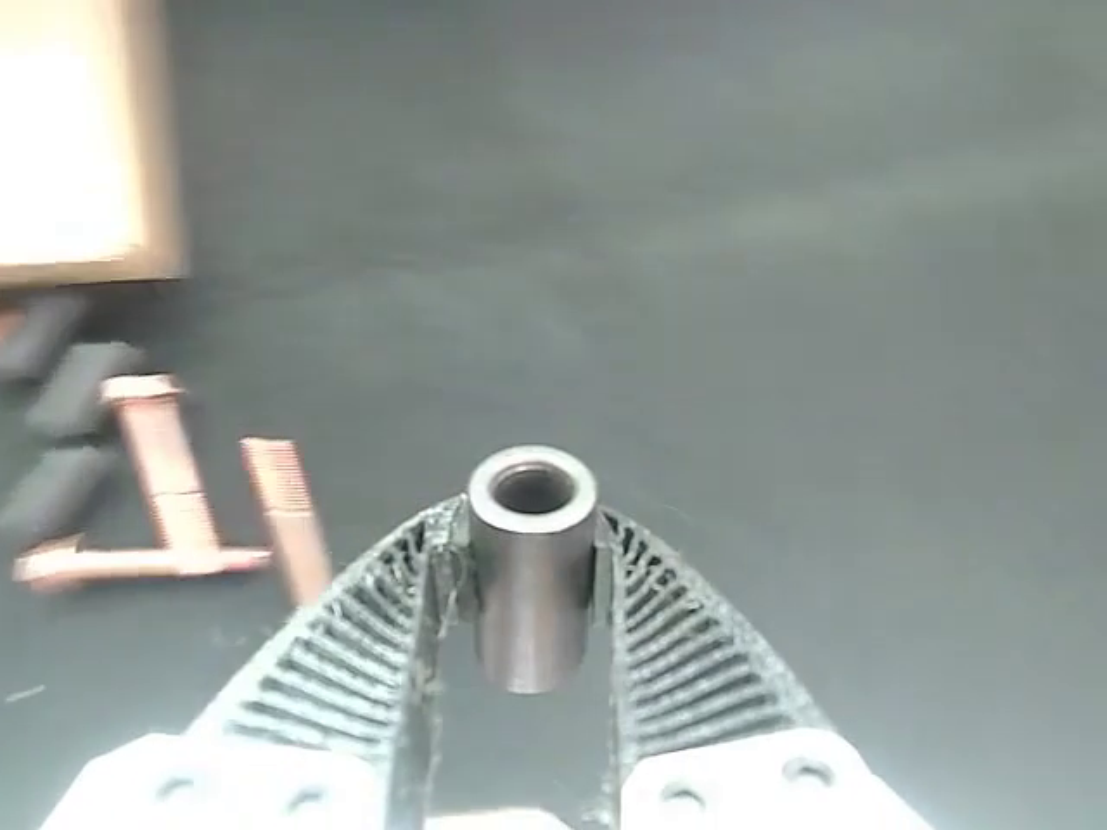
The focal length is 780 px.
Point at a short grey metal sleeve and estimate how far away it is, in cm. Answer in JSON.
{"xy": [533, 597], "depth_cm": 12.2}
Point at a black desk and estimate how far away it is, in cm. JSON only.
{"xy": [813, 260], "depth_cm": 32.7}
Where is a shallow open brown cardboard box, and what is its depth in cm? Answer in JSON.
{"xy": [78, 140], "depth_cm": 29.8}
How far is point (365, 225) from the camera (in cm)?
32.1
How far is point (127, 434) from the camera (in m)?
0.306
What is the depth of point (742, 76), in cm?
33.5
